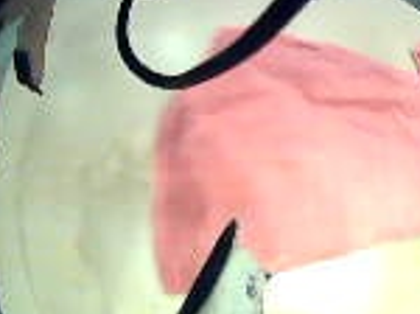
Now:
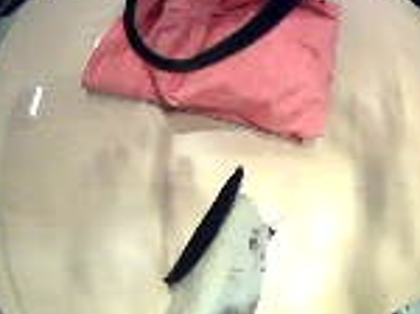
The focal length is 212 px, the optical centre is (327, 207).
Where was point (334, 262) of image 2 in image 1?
out of view
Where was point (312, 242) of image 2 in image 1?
out of view
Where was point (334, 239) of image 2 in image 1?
out of view
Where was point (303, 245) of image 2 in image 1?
out of view
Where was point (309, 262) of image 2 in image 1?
out of view
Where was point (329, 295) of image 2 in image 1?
out of view
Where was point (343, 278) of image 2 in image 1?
out of view
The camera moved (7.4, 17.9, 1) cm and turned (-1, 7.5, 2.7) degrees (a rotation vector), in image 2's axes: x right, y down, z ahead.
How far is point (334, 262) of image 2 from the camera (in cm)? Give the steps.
In image 1: out of view, so can't triangulate
Estimated depth ≈ 29.5 cm
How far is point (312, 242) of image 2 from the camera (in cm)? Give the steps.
In image 1: out of view, so can't triangulate
Estimated depth ≈ 27.4 cm
